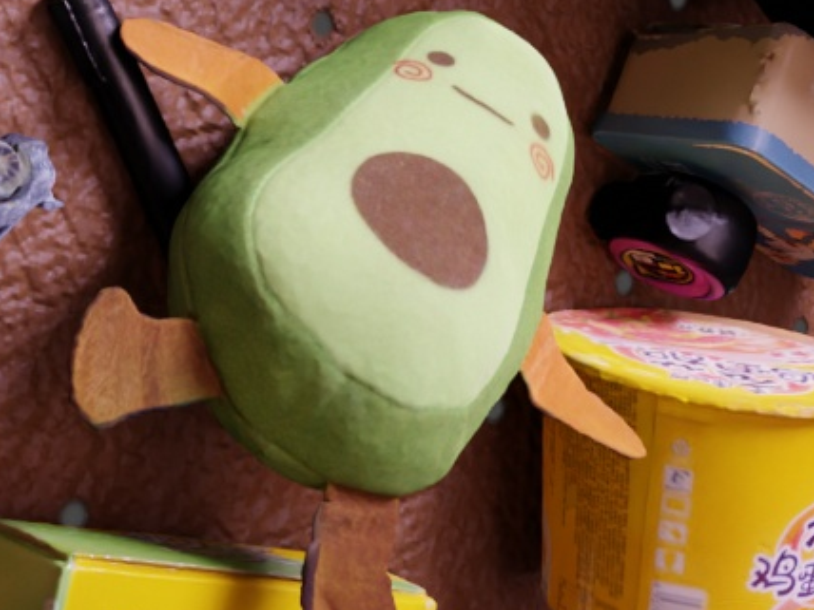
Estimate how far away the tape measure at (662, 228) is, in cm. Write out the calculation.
Edge pixels: (591, 231), (757, 231)
Physical size ≈ 6.8 cm
Size in the image = 757 - 591 = 166 px
Focal length ≈ 1750 px
Distance from the camera = focal length × physical size / size in the image = 1750 × 6.8 / 166 = 71.7 cm
